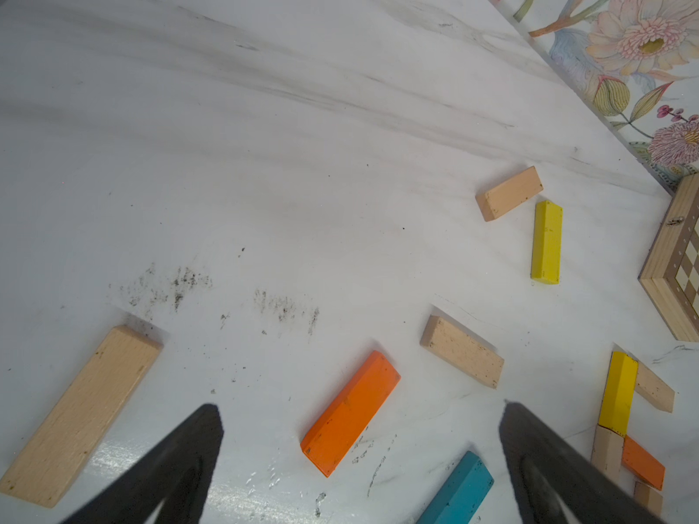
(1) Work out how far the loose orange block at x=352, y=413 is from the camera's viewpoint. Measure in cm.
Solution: The loose orange block at x=352, y=413 sits about 23.2 centimetres away.
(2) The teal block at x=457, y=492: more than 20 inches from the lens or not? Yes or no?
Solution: No.
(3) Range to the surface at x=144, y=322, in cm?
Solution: Depth: 20.5 centimetres.
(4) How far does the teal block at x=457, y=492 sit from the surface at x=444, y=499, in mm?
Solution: 12 millimetres
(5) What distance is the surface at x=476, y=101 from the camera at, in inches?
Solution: Roughly 13.0 inches from the viewpoint.
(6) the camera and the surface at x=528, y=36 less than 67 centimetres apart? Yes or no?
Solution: Yes.
